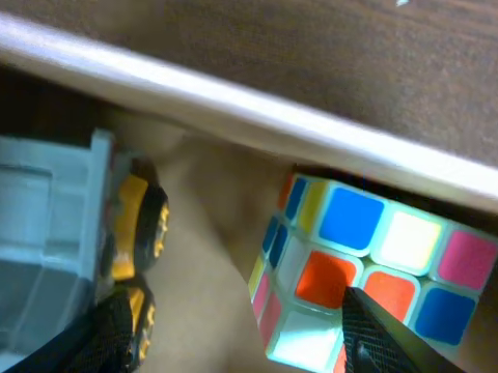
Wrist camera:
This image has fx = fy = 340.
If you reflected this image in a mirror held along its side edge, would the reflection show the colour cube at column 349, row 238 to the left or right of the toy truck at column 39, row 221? left
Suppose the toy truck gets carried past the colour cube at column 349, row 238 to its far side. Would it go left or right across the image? right
